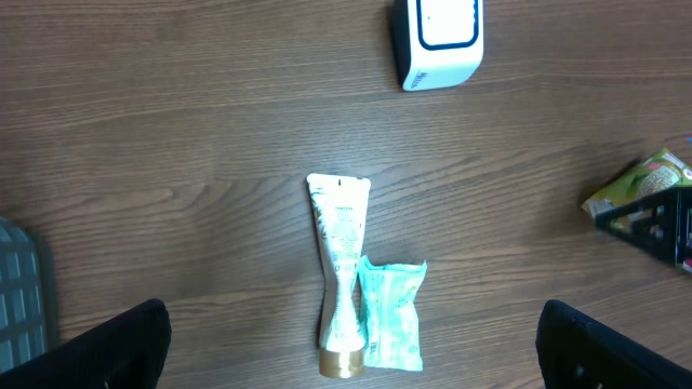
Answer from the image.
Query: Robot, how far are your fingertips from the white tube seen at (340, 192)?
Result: 11.7 inches
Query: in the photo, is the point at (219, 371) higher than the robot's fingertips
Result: no
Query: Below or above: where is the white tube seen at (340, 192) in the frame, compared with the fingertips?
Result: above
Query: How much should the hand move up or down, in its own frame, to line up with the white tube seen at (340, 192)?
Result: down by 3.8 inches
